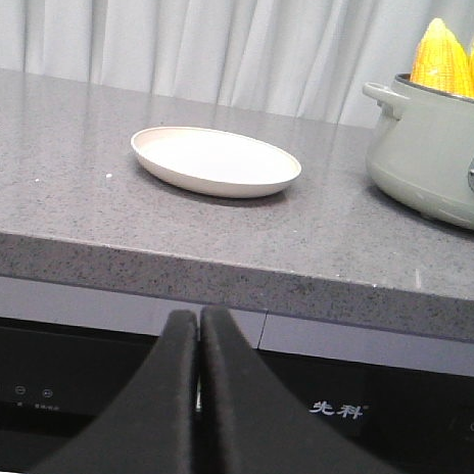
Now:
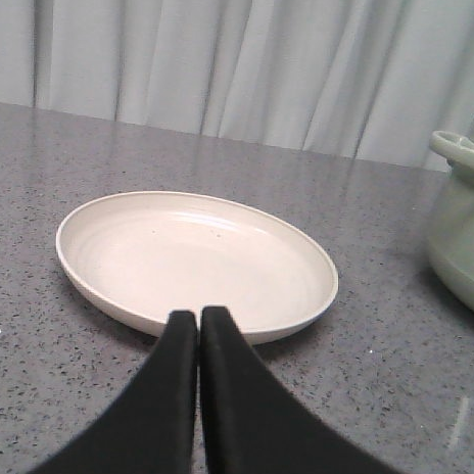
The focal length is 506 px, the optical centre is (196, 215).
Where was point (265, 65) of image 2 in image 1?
[266, 50]
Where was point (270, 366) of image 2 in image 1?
[256, 208]
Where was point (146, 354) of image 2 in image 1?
[187, 198]
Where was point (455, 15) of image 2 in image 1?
[412, 11]
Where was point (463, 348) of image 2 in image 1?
[376, 211]
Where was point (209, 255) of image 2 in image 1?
[223, 163]
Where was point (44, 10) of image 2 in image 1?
[99, 9]
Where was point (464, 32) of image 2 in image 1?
[419, 24]
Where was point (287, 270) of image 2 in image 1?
[272, 170]
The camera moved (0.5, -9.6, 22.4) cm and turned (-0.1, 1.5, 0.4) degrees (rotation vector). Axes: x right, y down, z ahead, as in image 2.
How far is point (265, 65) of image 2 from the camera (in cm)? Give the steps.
Match in image 1: (266, 50)
Lens distortion: small
Without the rotation = (266, 50) rotated by (0.1, -1.5, -0.4) degrees = (251, 49)
Disparity in y = 49 - 65 = -16 px
Pixels from centre = 49 - 215 = -166 px
Depth = (focal length * move down - pixels from centre * move ahead) / disparity = (506 * (-9.6) - (-166) * 22.4) / (-16) = (-4857.6 - (-3718.4)) / (-16) = -1139.2 / (-16) = 71.2 cm
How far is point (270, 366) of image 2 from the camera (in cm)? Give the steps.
Match in image 1: (256, 208)
Lens distortion: small
Without the rotation = (256, 208) rotated by (0.1, -1.5, -0.4) degrees = (243, 207)
Disparity in y = 207 - 366 = -159 px
Pixels from centre = 207 - 215 = -8 px
Depth = (focal length * move down - pixels from centre * move ahead) / disparity = (506 * (-9.6) - (-8) * 22.4) / (-159) = (-4857.6 - (-179.2)) / (-159) = -4678.4 / (-159) = 29.4 cm
